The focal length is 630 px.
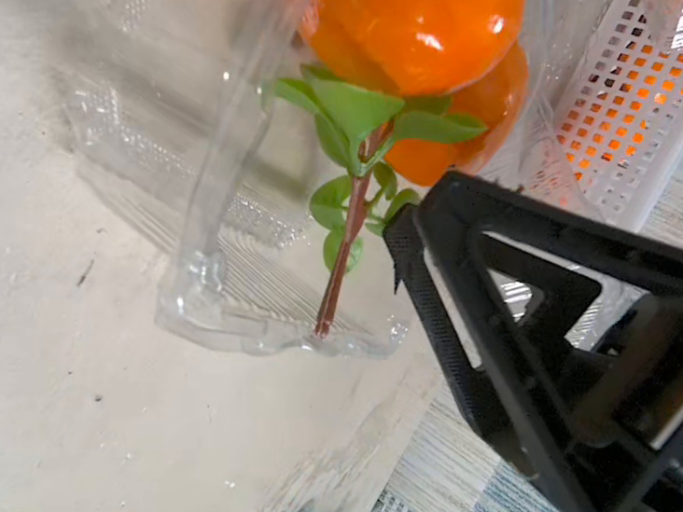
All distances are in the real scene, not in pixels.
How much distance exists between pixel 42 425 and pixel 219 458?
4.99 inches

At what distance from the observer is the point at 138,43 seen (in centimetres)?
15.2

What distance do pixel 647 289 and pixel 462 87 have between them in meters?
0.068

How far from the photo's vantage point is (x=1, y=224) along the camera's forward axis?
141 mm

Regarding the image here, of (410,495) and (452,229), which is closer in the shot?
(452,229)

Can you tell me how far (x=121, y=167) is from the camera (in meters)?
0.164

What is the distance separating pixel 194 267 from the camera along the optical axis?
0.202m

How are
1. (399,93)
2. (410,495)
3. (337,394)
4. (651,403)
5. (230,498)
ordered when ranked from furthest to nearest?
(410,495), (337,394), (230,498), (399,93), (651,403)

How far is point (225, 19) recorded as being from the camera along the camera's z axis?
172 mm

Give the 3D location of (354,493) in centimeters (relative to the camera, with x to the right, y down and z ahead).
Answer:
(1.1, 21.7, 59.4)

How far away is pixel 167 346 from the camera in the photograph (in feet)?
0.715

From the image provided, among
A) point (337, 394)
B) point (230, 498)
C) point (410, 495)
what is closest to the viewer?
point (230, 498)

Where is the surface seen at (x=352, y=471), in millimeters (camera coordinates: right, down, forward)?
(8, 182, 551)

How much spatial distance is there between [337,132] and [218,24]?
0.135ft

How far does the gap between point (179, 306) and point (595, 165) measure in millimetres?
419

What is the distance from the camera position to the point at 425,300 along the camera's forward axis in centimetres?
16.7

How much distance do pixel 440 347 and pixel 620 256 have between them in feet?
0.158

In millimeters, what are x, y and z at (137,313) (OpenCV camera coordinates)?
(-65, 18, 197)

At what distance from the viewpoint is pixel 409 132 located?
0.576 feet

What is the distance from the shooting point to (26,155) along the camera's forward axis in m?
0.139

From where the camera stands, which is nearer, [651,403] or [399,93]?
[651,403]

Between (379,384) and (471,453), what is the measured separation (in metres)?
0.365

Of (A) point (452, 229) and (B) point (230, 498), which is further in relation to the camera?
(B) point (230, 498)
